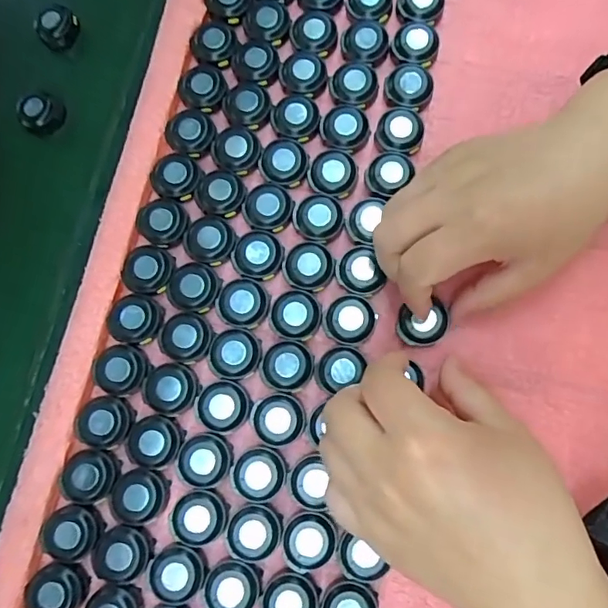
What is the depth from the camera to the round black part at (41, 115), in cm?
36.0
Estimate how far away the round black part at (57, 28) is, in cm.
37.7
